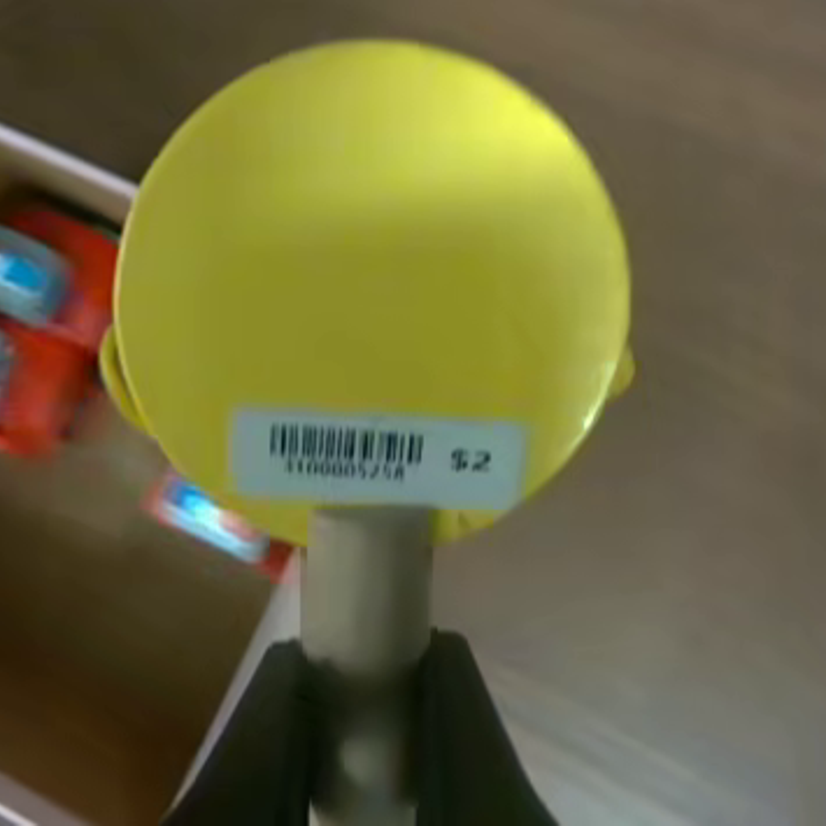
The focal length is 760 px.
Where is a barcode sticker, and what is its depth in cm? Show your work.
Location: (331, 457)
Edge pixels: (232, 451), (522, 467)
Size in the image = √((522 − 232)² + (467 − 451)²) = 290 px
Physical size ≈ 3.0 cm
Distance = focal length × physical size ÷ size in the image = 760 × 3.0 ÷ 290 = 7.9 cm
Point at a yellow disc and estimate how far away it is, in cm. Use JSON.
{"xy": [373, 271], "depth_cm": 7.3}
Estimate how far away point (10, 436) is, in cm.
27.8
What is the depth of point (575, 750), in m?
0.30
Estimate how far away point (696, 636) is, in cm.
30.2
